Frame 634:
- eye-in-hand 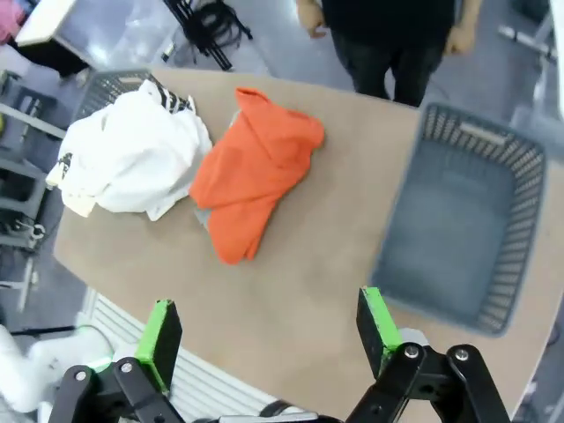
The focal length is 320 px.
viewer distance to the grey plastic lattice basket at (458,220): 50.3 centimeters
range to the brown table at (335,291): 54.6 centimeters
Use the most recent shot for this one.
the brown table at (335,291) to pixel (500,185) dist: 36.3 centimeters
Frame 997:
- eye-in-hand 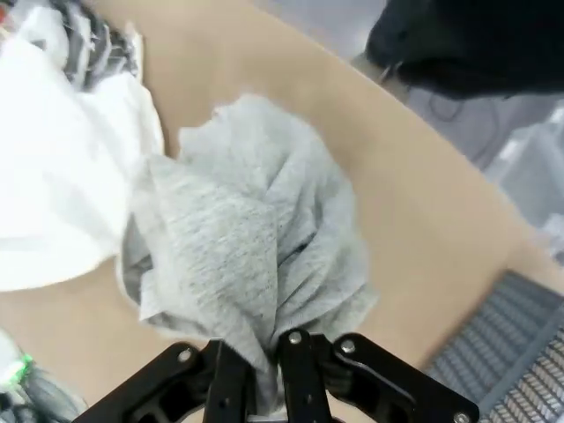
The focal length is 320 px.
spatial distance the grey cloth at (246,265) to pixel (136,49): 27.5 centimeters
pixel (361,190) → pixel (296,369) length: 25.0 centimeters
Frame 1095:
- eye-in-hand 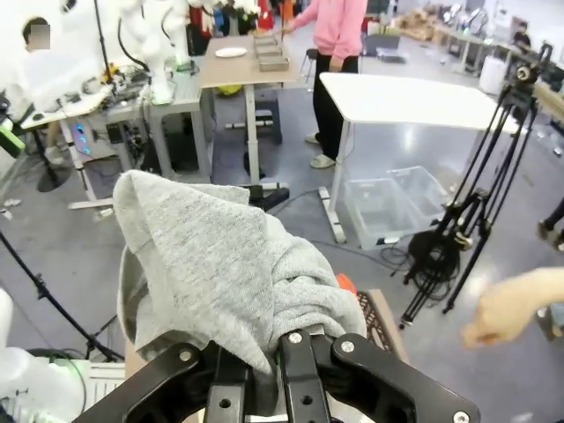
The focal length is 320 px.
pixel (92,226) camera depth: 204.4 centimeters
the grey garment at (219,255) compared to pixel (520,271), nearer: the grey garment at (219,255)
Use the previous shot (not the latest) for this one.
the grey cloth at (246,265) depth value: 10.8 centimeters
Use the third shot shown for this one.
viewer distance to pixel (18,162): 260.4 centimeters
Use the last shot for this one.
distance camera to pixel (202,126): 187.6 centimeters
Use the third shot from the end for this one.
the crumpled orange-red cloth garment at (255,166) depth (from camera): 53.7 centimeters
